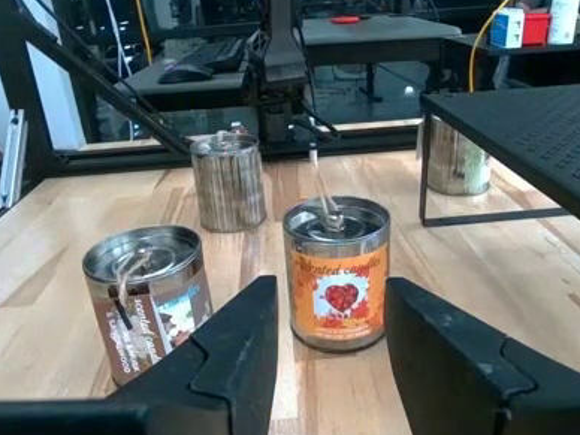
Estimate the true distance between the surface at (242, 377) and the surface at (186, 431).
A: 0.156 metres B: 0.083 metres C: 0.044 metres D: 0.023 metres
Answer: D
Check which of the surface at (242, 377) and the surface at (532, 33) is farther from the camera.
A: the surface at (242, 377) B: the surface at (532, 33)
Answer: B
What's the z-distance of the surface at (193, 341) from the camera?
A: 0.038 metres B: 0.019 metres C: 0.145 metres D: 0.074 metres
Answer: D
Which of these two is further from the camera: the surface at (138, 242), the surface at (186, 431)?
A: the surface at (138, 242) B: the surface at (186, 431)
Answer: A
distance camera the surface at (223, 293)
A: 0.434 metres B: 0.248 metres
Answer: A
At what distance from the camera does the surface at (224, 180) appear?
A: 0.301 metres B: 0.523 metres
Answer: B
